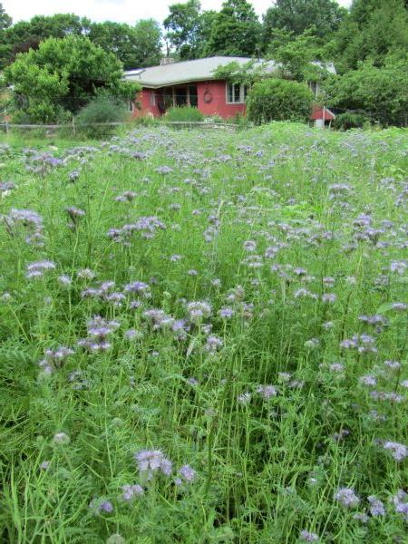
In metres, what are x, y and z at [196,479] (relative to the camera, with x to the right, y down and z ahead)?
(-0.03, 0.75, 1.80)

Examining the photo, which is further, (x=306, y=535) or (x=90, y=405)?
(x=90, y=405)

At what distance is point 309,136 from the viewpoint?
10992 mm

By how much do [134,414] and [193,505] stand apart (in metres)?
0.50

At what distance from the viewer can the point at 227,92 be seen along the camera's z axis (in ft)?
121

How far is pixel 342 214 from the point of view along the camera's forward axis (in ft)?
15.4

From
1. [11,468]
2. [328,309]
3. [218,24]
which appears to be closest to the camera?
[11,468]

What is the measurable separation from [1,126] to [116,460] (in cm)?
2408

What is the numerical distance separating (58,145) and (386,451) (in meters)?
17.7

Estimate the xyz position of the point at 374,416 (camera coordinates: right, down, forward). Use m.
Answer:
(0.78, 0.66, 2.26)

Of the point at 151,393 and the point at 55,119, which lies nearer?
the point at 151,393

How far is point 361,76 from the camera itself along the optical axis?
31.4 m

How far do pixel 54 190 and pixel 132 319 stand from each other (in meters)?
1.73

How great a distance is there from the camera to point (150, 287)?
3029 millimetres

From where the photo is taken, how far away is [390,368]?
2.35m

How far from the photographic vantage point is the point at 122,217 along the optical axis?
3934 millimetres

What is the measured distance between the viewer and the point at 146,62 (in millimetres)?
67312

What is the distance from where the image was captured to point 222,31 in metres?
54.0

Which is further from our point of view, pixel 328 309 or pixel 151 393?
pixel 328 309

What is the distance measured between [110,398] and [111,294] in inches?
28.0

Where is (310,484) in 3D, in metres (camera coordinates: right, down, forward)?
(0.42, 0.84, 1.96)

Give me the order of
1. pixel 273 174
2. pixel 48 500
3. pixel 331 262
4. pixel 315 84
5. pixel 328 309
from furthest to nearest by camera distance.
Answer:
pixel 315 84 → pixel 273 174 → pixel 331 262 → pixel 328 309 → pixel 48 500

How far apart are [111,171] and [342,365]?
325 cm
